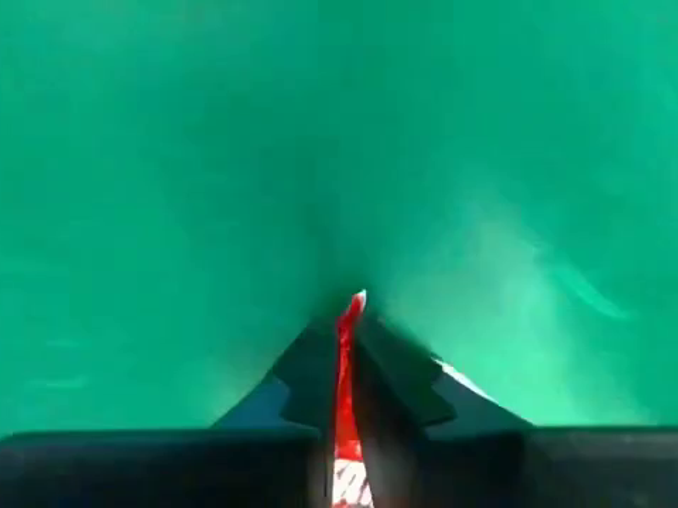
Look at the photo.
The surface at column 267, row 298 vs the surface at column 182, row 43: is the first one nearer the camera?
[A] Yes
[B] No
[B] No
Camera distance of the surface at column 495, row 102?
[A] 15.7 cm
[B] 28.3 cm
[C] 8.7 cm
[C] 8.7 cm
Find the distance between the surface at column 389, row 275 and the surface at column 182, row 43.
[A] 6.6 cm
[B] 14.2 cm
[A] 6.6 cm
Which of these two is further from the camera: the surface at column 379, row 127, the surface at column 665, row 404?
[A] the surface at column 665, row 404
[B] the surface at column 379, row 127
[A] the surface at column 665, row 404
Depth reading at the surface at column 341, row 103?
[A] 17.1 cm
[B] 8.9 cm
[B] 8.9 cm
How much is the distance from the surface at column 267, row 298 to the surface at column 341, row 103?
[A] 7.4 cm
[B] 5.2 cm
[B] 5.2 cm
